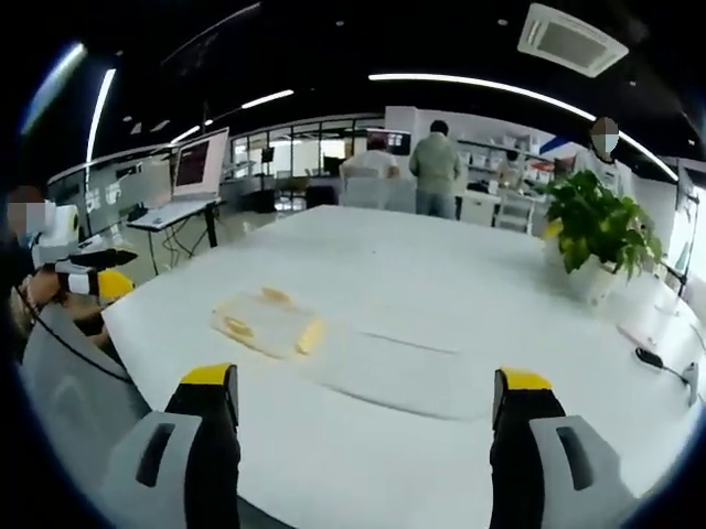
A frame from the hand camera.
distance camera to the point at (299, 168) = 516.9 cm
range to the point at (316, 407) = 21.7 cm
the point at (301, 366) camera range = 27.0 cm
